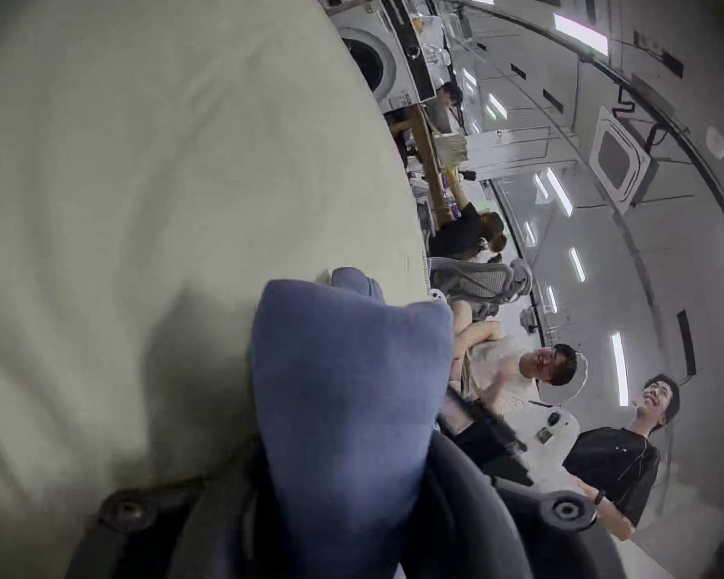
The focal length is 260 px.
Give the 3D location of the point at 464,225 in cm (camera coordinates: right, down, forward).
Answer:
(68.5, -43.0, 162.0)

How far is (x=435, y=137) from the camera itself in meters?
1.34

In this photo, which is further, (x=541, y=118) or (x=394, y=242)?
(x=541, y=118)

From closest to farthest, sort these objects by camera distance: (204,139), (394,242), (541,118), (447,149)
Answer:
(204,139)
(394,242)
(447,149)
(541,118)

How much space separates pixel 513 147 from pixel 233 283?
7.39 metres

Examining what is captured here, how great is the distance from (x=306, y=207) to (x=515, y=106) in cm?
849.8

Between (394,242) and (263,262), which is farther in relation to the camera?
(394,242)

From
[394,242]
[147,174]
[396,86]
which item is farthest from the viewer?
[396,86]

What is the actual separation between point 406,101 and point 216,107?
1374 mm

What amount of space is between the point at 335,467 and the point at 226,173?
0.12 metres

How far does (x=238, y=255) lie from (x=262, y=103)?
3.98 inches

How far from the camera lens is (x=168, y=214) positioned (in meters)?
0.07

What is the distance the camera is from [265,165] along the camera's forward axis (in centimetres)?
12.1

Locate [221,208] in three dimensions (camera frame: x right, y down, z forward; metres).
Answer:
(-0.057, -0.034, 0.092)

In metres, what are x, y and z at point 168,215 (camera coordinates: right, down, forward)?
(-0.064, -0.026, 0.068)

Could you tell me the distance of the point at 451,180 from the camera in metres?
1.58

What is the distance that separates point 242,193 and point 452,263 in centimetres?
143.8

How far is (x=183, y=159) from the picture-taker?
0.241ft

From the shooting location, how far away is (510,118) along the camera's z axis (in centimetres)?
550.3

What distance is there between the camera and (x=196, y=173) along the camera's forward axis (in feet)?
0.26

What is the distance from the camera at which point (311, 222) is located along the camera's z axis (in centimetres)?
16.2

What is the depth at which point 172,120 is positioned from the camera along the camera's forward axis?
0.07 m
